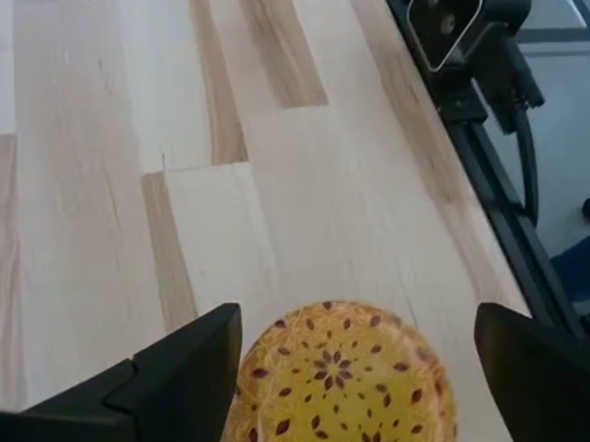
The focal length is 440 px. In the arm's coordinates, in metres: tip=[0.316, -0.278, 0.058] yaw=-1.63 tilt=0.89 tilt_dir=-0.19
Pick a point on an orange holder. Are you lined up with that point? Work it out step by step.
Orange holder: at (345, 397)
Where the gripper would land, going straight down: (349, 346)
Error right in the picture: about -0.001 m
Error up in the picture: about -0.013 m
Picture right, in the arm's axes = (cos(yaw), sin(yaw)) = (cos(-1.63), sin(-1.63)) = (-0.059, -0.998)
Picture up, in the arm's axes = (-sin(yaw), cos(yaw)) = (0.998, -0.059)
Move = error right * picture right + error up * picture up = -0.001 * (-0.059, -0.998) + (-0.013) * (0.998, -0.059) = (-0.013, 0.002) m
Goal = tip + move = (0.316, -0.278) + (-0.013, 0.002) = (0.303, -0.276) m
Length of the move = sqrt((-0.013)^2 + 0.002^2) = 0.013 m
Lined up (within 0.02 m)? 0.013 < 0.02, so yes
